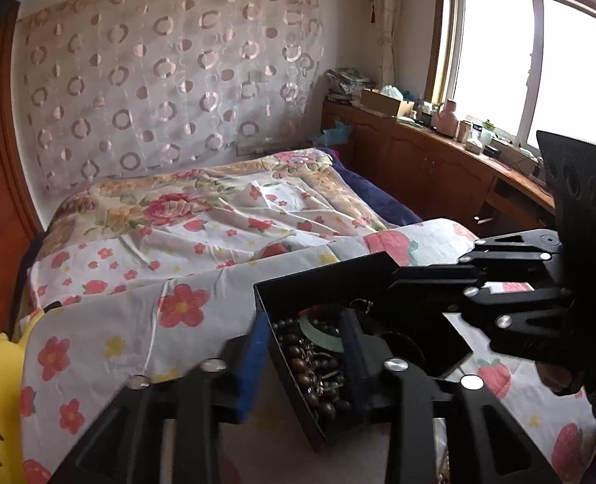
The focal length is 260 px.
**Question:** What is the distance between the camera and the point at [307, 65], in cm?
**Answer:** 168.7 cm

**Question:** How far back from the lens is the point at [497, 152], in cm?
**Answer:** 113.4 cm

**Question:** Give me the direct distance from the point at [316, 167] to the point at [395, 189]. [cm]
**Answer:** 68.2 cm

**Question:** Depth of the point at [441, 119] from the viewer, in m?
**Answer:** 1.330 m

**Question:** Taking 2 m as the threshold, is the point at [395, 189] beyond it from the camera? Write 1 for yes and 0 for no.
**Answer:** 0

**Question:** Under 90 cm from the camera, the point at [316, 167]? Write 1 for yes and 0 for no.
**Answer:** 0

